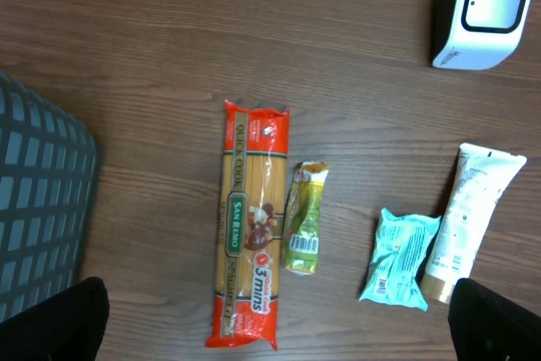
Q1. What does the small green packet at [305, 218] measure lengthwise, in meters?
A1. Roughly 0.138 m.

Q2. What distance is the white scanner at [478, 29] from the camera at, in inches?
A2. Roughly 15.5 in.

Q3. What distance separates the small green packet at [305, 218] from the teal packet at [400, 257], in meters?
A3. Roughly 0.142 m.

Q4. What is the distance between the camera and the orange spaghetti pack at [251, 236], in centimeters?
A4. Roughly 40.2 cm.

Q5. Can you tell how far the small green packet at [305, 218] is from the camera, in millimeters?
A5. Roughly 388 mm.

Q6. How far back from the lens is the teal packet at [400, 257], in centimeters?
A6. Roughly 42.1 cm.

